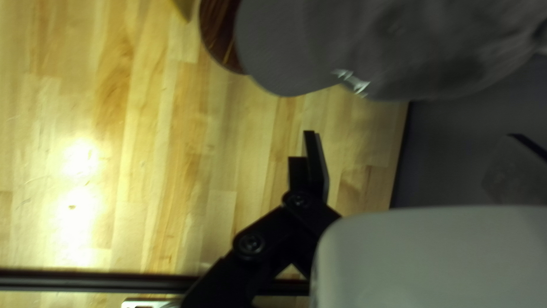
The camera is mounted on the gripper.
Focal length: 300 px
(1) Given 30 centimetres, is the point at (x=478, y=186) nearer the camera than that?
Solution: no
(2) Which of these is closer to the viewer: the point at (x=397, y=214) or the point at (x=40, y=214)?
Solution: the point at (x=397, y=214)
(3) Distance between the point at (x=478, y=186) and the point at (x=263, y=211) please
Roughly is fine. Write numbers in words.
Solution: thirty-three centimetres
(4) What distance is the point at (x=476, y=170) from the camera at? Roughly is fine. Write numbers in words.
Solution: forty-two centimetres
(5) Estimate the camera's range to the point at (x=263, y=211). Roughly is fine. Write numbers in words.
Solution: fifty-three centimetres
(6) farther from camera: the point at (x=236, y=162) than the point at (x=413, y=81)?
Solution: yes
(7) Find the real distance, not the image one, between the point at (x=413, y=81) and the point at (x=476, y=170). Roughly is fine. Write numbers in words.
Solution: thirty centimetres
